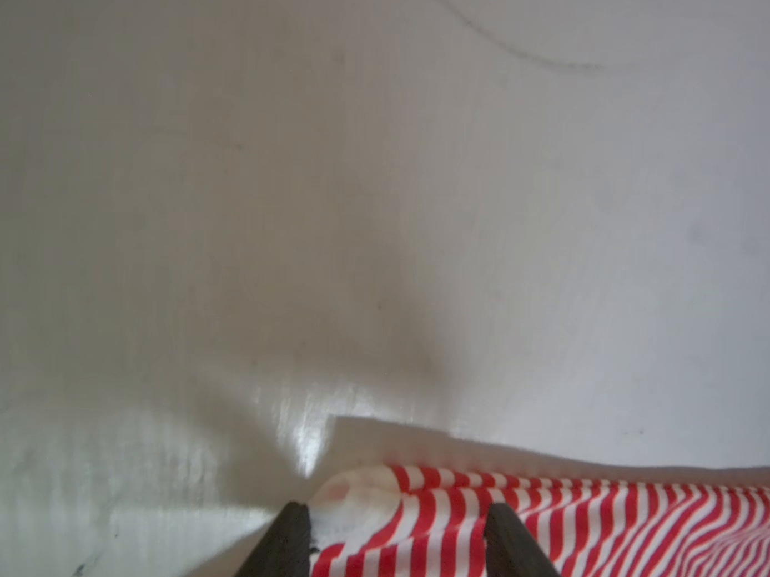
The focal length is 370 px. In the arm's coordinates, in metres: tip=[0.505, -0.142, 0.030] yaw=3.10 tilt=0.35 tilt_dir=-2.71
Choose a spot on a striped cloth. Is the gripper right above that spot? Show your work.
Striped cloth: pixel (690, 565)
Spot straight below the gripper: (390, 518)
Offset right in the picture: about 0.145 m
Offset up in the picture: about -0.077 m
Picture right, in the arm's axes = (cos(yaw), sin(yaw)) = (cos(3.10), sin(3.10)) = (-0.999, 0.042)
Picture up, in the arm's axes = (-sin(yaw), cos(yaw)) = (-0.042, -0.999)
Move = offset right * picture right + offset up * picture up = 0.145 * (-0.999, 0.042) + (-0.077) * (-0.042, -0.999) = (-0.142, 0.083) m
Target = tip + move = (0.505, -0.142) + (-0.142, 0.083) = (0.363, -0.059) m
Distance to move = sqrt((-0.142)^2 + 0.083^2) = 0.164 m
Lined up (within 0.02 m)? 0.164 >= 0.02, so no
